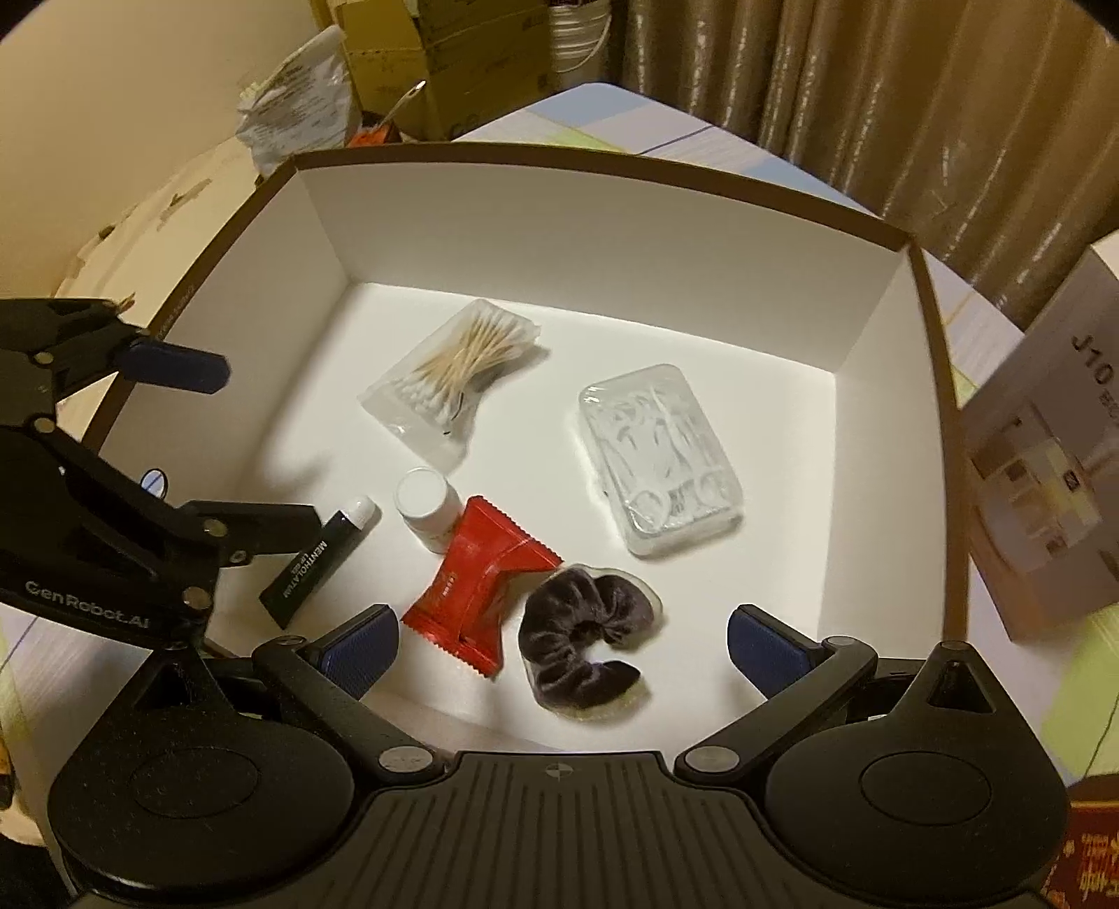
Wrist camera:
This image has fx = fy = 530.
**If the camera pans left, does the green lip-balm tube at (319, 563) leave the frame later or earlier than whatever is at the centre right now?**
Later

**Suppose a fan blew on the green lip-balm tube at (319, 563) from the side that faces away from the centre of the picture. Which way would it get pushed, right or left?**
Right

